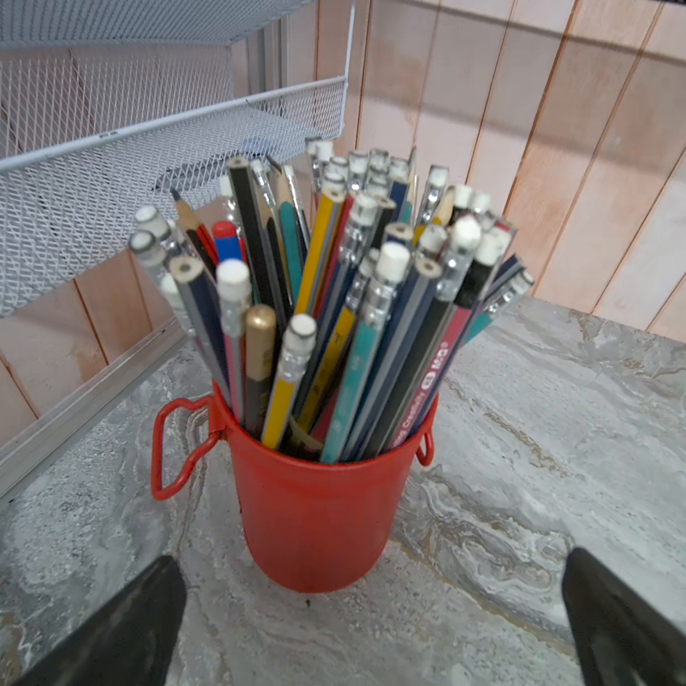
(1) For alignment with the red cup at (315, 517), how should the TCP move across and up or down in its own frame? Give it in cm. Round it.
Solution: Shift 2 centimeters left and 4 centimeters down.
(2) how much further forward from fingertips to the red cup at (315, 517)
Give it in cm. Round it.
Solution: About 5 centimeters along the axis.
